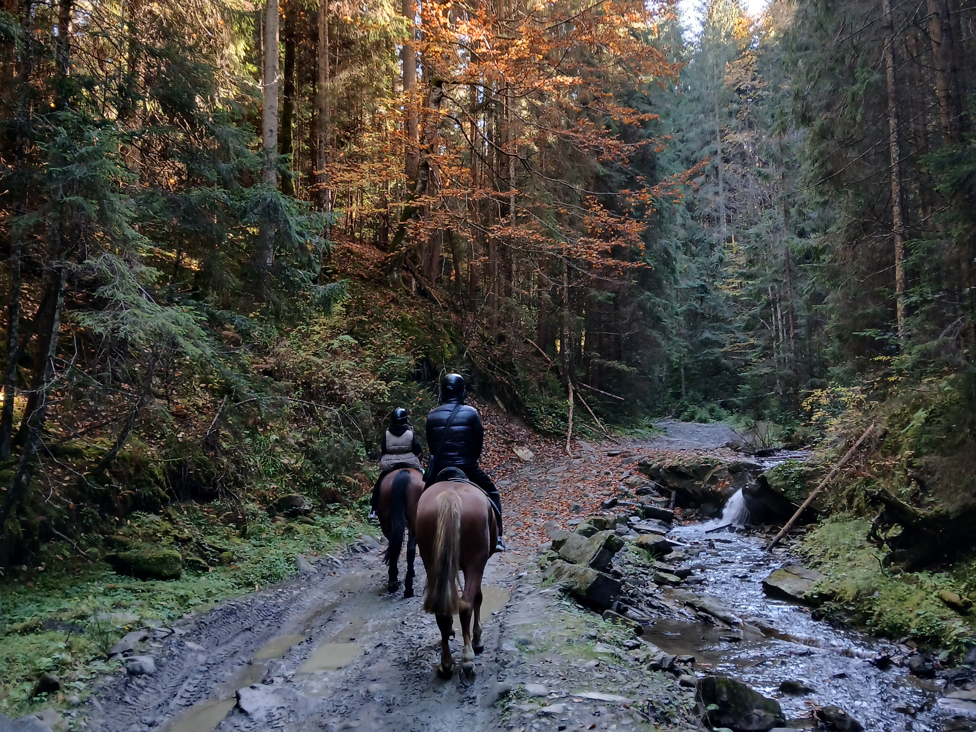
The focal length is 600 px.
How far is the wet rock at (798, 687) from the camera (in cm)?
629.7
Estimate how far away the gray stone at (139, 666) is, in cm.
499.2
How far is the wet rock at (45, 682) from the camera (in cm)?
436.3
